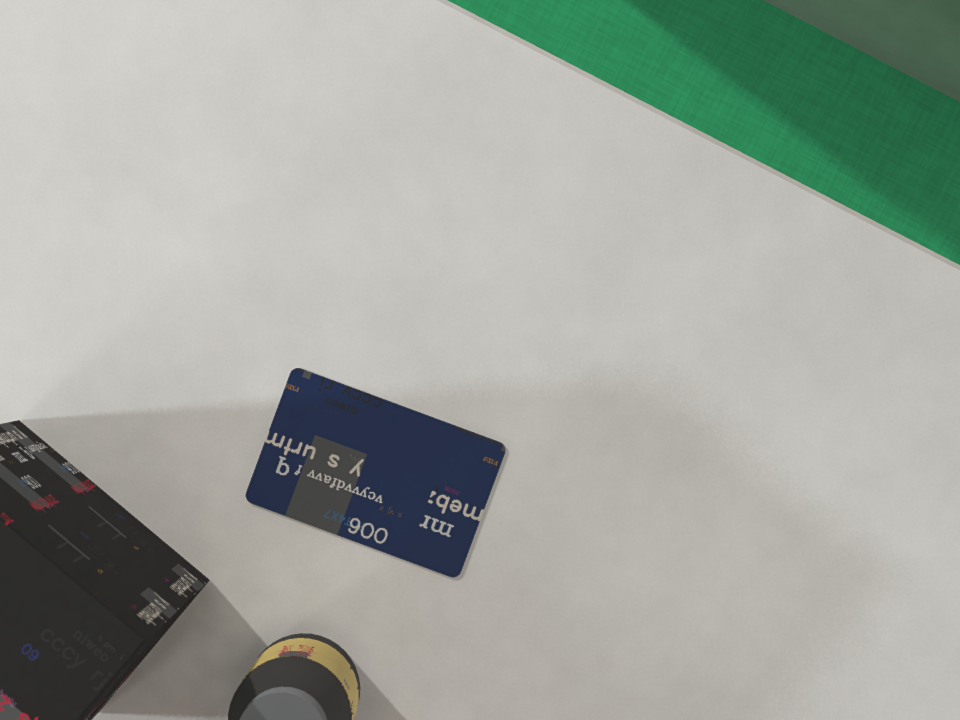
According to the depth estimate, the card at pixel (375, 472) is 92cm from the camera.
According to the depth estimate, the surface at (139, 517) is 92cm from the camera.
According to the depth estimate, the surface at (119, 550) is 84cm from the camera.
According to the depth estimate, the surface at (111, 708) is 92cm from the camera.
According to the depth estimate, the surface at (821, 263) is 92cm from the camera.
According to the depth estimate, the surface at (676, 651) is 92cm from the camera.
